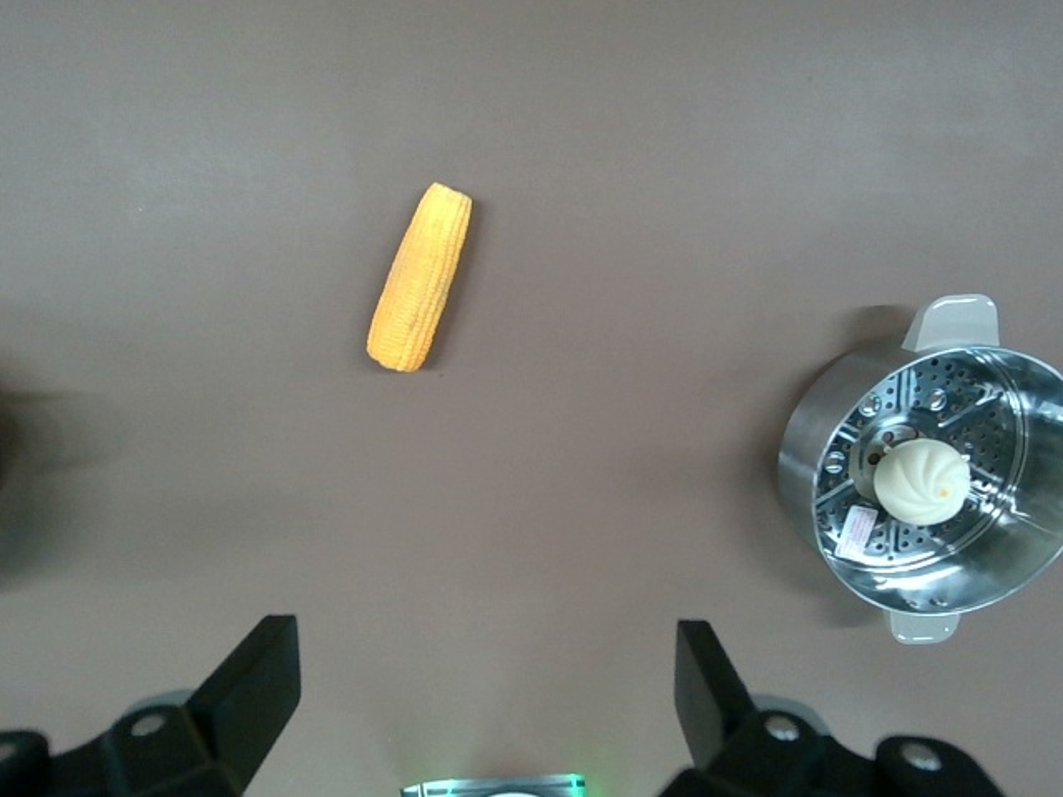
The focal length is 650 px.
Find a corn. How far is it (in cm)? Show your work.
Location: (411, 303)
Edges: (389, 368), (451, 189)
Size in the image = √((451 - 389)² + (368 - 189)²) = 189 px
Real size ≈ 15.2 cm
Depth = focal length · real size / size in the image = 650 · 15.2 / 189 = 52.3 cm
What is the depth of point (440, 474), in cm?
59.7
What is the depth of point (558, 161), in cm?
53.3
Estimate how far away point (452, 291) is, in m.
0.556
